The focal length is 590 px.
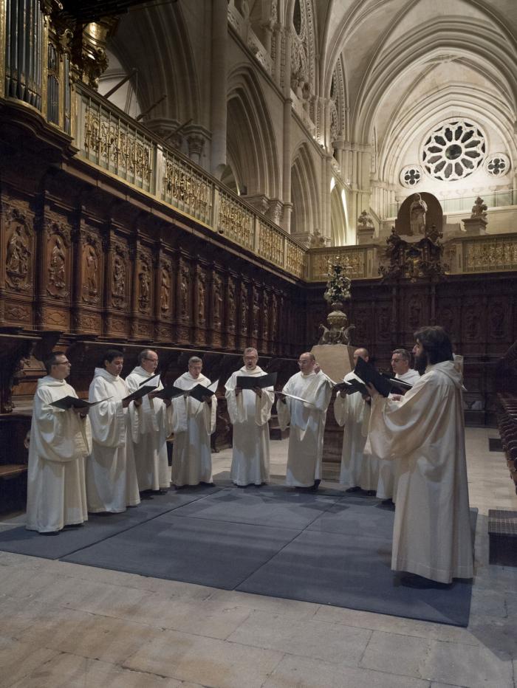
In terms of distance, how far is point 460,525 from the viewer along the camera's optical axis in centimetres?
409

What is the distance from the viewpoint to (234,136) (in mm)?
19359

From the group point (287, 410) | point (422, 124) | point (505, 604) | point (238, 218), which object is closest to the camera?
point (505, 604)

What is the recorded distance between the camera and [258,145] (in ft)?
63.2

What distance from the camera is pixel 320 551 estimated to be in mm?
4914

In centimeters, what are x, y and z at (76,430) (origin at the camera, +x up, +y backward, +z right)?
(-79, -544, -168)

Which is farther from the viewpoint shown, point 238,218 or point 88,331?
point 238,218

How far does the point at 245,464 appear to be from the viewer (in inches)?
299

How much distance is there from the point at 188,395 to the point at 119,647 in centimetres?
438

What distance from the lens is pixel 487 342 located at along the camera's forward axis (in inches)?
637

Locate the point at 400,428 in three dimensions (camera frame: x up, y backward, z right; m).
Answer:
(-0.60, -4.18, 1.01)

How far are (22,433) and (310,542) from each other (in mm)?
3198

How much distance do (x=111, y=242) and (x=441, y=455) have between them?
6.19 m

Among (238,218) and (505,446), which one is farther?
(238,218)

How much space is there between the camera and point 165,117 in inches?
552

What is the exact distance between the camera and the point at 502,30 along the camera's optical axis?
89.2 feet

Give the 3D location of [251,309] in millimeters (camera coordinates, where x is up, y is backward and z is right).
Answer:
(820, -14102, -168)

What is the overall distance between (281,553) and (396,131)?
34203mm

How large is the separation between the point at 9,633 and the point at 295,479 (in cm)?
450

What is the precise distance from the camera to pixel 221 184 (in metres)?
12.4

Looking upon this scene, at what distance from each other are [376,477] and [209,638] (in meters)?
4.36

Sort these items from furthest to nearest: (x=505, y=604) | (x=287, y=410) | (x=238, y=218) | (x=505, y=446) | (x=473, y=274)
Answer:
1. (x=473, y=274)
2. (x=238, y=218)
3. (x=287, y=410)
4. (x=505, y=446)
5. (x=505, y=604)

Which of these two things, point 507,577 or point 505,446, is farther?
point 505,446
